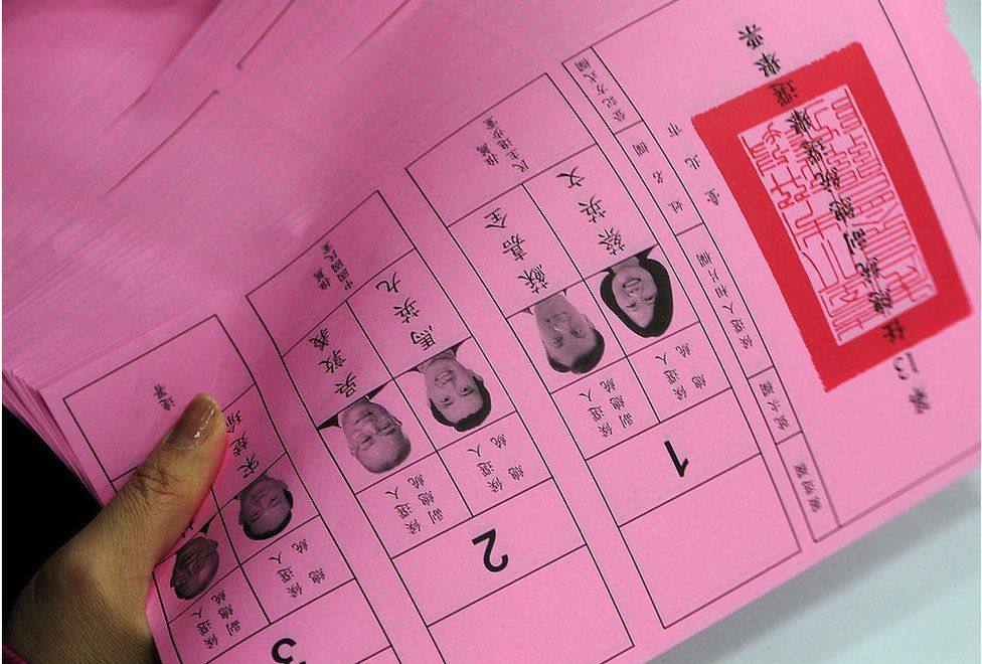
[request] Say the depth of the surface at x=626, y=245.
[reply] 32.6 centimeters
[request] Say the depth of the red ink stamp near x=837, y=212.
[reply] 33.8 centimeters
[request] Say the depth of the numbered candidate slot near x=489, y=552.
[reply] 32.1 centimeters
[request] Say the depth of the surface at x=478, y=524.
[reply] 32.1 centimeters
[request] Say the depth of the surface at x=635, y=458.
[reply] 32.5 centimeters
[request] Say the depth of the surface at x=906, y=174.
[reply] 34.3 centimeters
